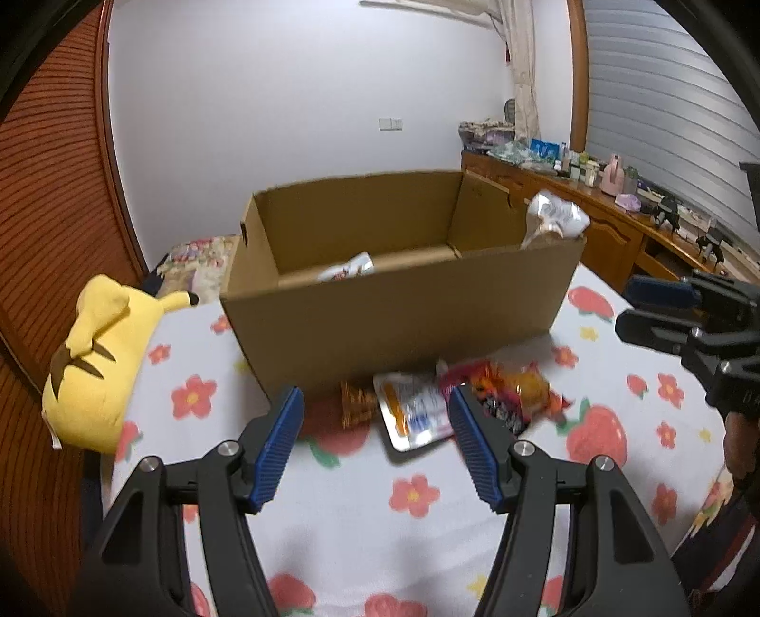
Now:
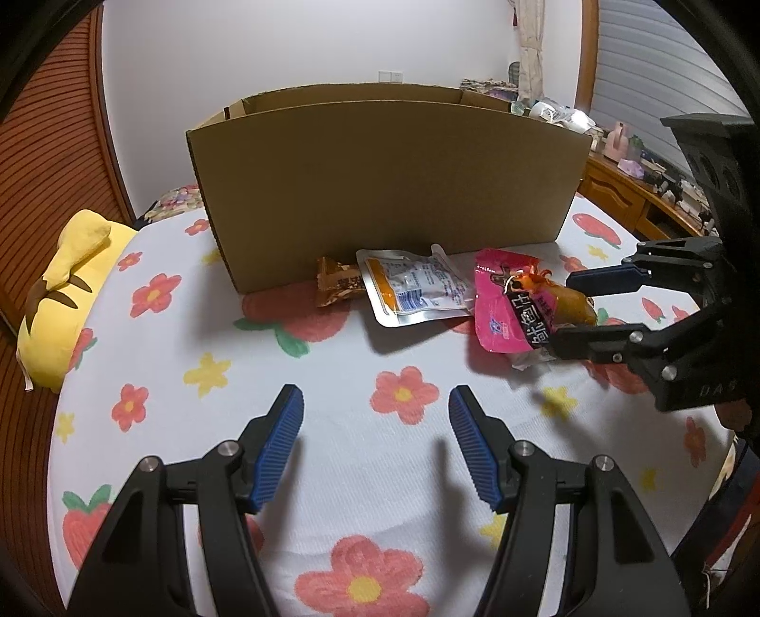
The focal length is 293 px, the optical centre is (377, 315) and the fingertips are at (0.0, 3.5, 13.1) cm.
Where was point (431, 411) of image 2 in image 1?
[434, 507]
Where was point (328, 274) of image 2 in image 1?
[351, 398]
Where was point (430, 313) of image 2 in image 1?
[434, 432]
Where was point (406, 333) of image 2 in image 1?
[415, 450]
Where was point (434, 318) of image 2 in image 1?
[438, 438]
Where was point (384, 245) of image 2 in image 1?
[396, 365]
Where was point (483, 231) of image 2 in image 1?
[483, 337]
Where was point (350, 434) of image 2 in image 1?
[374, 525]
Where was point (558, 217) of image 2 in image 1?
[551, 314]
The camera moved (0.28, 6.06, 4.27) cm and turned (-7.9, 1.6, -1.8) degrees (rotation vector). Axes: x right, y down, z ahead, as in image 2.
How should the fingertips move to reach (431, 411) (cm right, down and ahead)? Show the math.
In image 1: (434, 507)
Lens distortion: too large to triangulate
Depth ≈ 14.3 cm
Right of the camera ≈ 2.8 cm
Down from the camera ≈ 4.9 cm
Offset = (right, down, depth) - fingertips = (2.8, 4.9, 14.3) - (0.0, 3.5, 13.1) = (2.8, 1.4, 1.2) cm
Between the fingers? maybe
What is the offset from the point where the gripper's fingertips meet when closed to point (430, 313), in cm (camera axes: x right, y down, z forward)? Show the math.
In image 1: (434, 432)
Lens distortion: too large to triangulate
Depth ≈ 16.9 cm
Right of the camera = (x - centre x) × depth / focal length = (430 - 377) × 16.9 / 293 = 3.1 cm
Down from the camera = (y - centre y) × depth / focal length = (313 - 315) × 16.9 / 293 = -0.1 cm
Offset = (right, down, depth) - fingertips = (3.1, -0.1, 16.9) - (0.0, 3.5, 13.1) = (3.1, -3.6, 3.8) cm
Between the fingers? no
